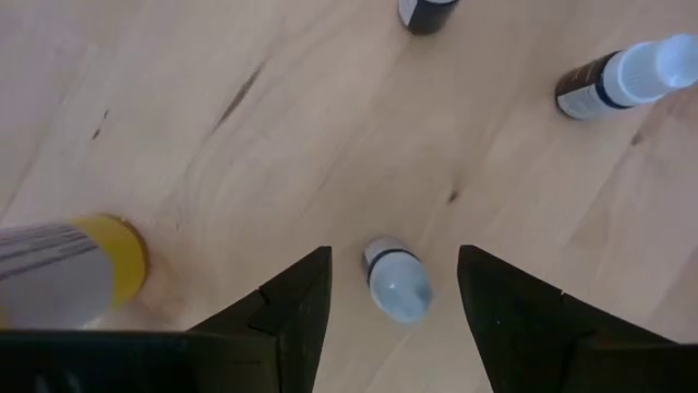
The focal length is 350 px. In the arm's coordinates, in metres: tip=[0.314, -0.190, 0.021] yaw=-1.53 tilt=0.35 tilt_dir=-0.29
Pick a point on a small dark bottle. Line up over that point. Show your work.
Small dark bottle: pixel (430, 20)
Going straight down, the gripper lands at: (379, 256)
Gap right in the image ≈ 0.017 m
Gap up in the image ≈ 0.079 m
Image right, in the arm's axes = (cos(yaw), sin(yaw)) = (cos(-1.53), sin(-1.53)) = (0.041, -0.999)
Image up, in the arm's axes = (-sin(yaw), cos(yaw)) = (0.999, 0.041)
Move = gap right × image right + gap up × image up = 0.017 × (0.041, -0.999) + 0.079 × (0.999, 0.041) = (0.080, -0.014) m
New position = tip + move = (0.314, -0.190) + (0.080, -0.014) = (0.394, -0.204) m
Length of the move = √(0.080² + (-0.014)²) = 0.081 m
Lined up to begin with (within 0.02 m)? 0.081 ≥ 0.02, so no
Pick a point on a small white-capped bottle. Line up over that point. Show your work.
Small white-capped bottle: pixel (628, 78)
Going straight down, the gripper lands at: (379, 256)
Gap right in the image ≈ 0.073 m
Gap up in the image ≈ 0.056 m
Image right, in the arm's axes = (cos(yaw), sin(yaw)) = (cos(-1.53), sin(-1.53)) = (0.041, -0.999)
Image up, in the arm's axes = (-sin(yaw), cos(yaw)) = (0.999, 0.041)
Move = gap right × image right + gap up × image up = 0.073 × (0.041, -0.999) + 0.056 × (0.999, 0.041) = (0.059, -0.071) m
New position = tip + move = (0.314, -0.190) + (0.059, -0.071) = (0.373, -0.261) m
Length of the move = √(0.059² + (-0.071)²) = 0.092 m
Lined up to begin with (within 0.02 m)? 0.092 ≥ 0.02, so no
